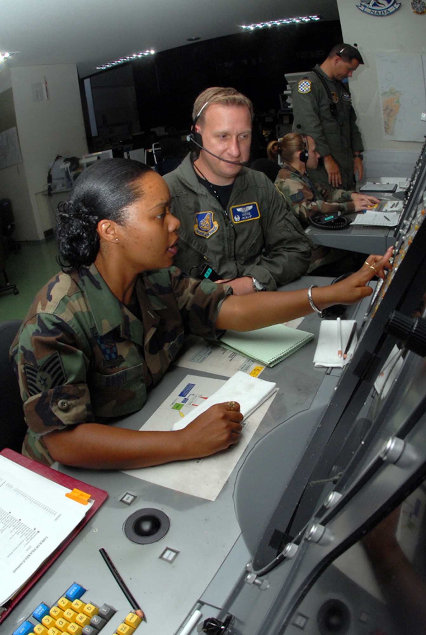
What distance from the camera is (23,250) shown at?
15.1 ft

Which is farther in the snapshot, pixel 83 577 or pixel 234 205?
pixel 234 205

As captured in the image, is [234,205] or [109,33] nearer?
[234,205]

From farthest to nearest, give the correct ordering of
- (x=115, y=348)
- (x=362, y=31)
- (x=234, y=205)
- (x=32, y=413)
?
(x=362, y=31)
(x=234, y=205)
(x=115, y=348)
(x=32, y=413)

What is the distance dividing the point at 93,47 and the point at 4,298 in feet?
8.19

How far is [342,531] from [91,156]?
4304 millimetres

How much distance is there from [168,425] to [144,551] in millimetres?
314

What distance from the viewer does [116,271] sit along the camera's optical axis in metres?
1.07

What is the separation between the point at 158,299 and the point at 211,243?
52 cm

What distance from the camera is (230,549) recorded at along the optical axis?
0.75 metres

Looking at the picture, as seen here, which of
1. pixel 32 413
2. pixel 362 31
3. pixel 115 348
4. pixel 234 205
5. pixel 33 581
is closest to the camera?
pixel 33 581

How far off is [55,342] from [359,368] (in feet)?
2.04

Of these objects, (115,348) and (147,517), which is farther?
(115,348)

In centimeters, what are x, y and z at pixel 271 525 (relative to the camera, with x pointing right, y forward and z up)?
(9, 65, -31)

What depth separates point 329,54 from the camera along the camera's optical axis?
10.1 feet

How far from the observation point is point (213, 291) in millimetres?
1307

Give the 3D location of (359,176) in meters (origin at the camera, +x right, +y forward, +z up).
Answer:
(1.19, 3.56, 1.15)

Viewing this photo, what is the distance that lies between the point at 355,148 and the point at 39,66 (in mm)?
2902

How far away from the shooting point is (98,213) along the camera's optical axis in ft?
3.33

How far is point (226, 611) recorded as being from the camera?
0.63 m

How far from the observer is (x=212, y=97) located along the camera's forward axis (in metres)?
1.56

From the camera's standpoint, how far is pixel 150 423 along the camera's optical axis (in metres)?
1.06

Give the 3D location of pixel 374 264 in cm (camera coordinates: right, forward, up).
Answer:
(45, 122, 15)
